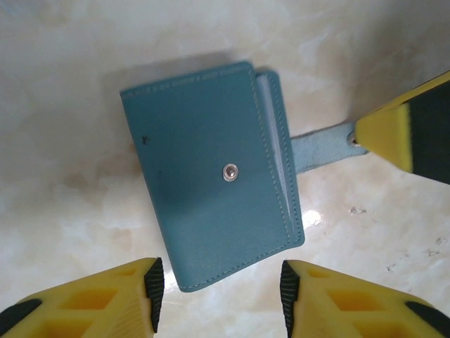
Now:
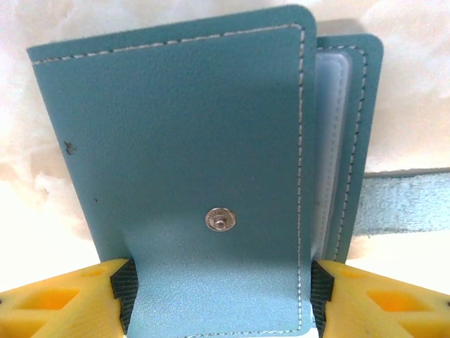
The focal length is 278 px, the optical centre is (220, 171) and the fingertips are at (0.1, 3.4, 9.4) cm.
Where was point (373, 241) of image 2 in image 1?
[307, 175]
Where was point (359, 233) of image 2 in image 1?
[299, 171]
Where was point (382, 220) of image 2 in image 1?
[307, 161]
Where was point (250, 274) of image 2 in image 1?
[252, 205]
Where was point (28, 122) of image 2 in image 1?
[96, 142]
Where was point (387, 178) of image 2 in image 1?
[301, 137]
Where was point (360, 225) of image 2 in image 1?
[297, 167]
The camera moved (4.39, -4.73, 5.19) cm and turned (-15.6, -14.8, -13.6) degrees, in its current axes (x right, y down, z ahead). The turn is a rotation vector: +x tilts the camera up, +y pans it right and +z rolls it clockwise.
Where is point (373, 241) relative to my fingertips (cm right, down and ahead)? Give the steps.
In image 1: (307, 175)
Lens distortion: small
With the camera's turn undone = (307, 175) rotated by (15.6, 14.8, 13.6) degrees = (404, 127)
Parallax in y = 127 - 241 = -114 px
Pixels from centre = 127 - 171 = -44 px
Depth = (focal length · move down - pixels from centre · move ahead) / parallax = (278 · (-4.73) - (-44) · 5.19) / (-114) = (-1314.94 - (-228.36)) / (-114) = -1086.58 / (-114) = 9.5 cm
Right of the camera = (x - centre x) · depth / focal length = (373 - 220) · 9.5 / 278 = 5.2 cm
Down from the camera = (y - centre y) · depth / focal length = (241 - 171) · 9.5 / 278 = 2.4 cm
Offset = (right, down, depth) - fingertips = (5.2, 2.4, 9.5) - (0.1, 3.4, 9.4) = (5.1, -1.0, 0.1) cm
Is that point where the fingertips would close? no
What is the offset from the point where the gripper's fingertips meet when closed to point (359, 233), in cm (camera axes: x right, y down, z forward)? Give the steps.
In image 1: (299, 171)
Lens distortion: small
With the camera's turn undone = (299, 171) rotated by (15.6, 14.8, 13.6) degrees = (396, 120)
Parallax in y = 120 - 233 = -113 px
Pixels from centre = 120 - 171 = -51 px
Depth = (focal length · move down - pixels from centre · move ahead) / parallax = (278 · (-4.73) - (-51) · 5.19) / (-113) = (-1314.94 - (-264.69)) / (-113) = -1050.25 / (-113) = 9.3 cm
Right of the camera = (x - centre x) · depth / focal length = (359 - 220) · 9.3 / 278 = 4.7 cm
Down from the camera = (y - centre y) · depth / focal length = (233 - 171) · 9.3 / 278 = 2.1 cm
Offset = (right, down, depth) - fingertips = (4.7, 2.1, 9.3) - (0.1, 3.4, 9.4) = (4.6, -1.3, -0.1) cm
Is that point where the fingertips would close? maybe
